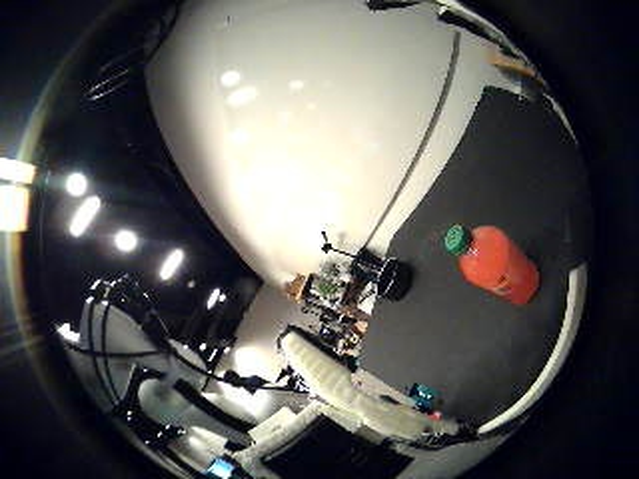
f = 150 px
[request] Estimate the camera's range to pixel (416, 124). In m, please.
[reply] 0.501
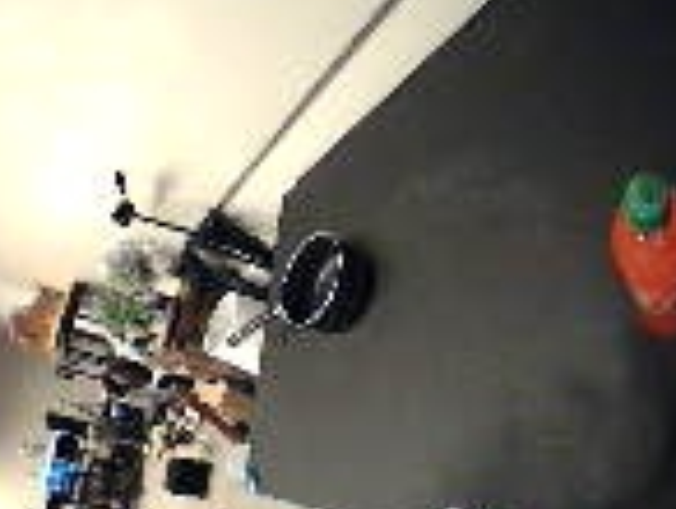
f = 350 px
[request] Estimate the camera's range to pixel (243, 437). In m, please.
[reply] 2.073
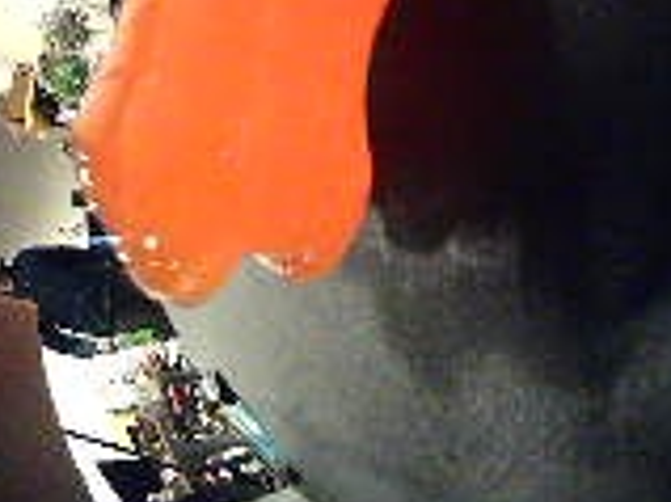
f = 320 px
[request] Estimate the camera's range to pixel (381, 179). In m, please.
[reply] 0.088
